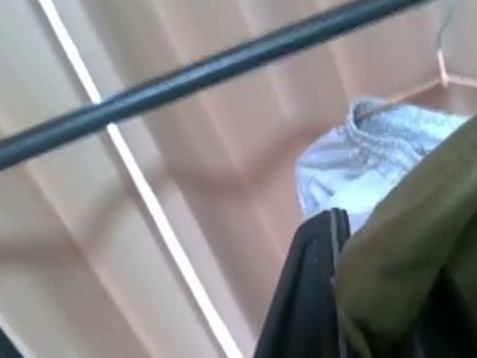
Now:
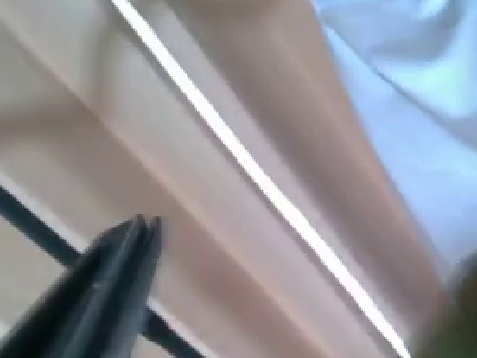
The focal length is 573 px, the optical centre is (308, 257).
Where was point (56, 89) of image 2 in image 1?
[55, 226]
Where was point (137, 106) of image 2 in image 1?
[126, 254]
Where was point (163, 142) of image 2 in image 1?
[140, 287]
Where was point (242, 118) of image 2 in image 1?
[219, 281]
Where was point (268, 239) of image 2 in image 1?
out of view
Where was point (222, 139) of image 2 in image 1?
[195, 294]
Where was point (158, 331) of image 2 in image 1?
out of view
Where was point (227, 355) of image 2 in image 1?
out of view
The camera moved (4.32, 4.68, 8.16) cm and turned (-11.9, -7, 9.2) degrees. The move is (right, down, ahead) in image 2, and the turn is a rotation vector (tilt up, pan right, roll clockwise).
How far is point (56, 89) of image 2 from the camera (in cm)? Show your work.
Same point in image 1: (55, 226)
Lens distortion: small
Corrected for the turn = (55, 226) rotated by (11.9, 7, -9.2) degrees = (118, 143)
Disparity in x = 118 - 56 = 62 px
Pixels from centre = 118 - 308 = -190 px
Depth = (focal length * move right - pixels from centre * move ahead) / disparity = (573 * 4.32 - (-190) * 8.16) / 62 = (2475.36 - (-1550.4)) / 62 = 4025.76 / 62 = 64.9 cm
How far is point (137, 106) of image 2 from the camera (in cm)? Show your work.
Same point in image 1: (126, 254)
Lens distortion: small
Corrected for the turn = (126, 254) rotated by (11.9, 7, -9.2) degrees = (190, 159)
Disparity in x = 190 - 137 = 53 px
Pixels from centre = 190 - 308 = -118 px
Depth = (focal length * move right - pixels from centre * move ahead) / disparity = (573 * 4.32 - (-118) * 8.16) / 53 = (2475.36 - (-962.88)) / 53 = 3438.24 / 53 = 64.9 cm
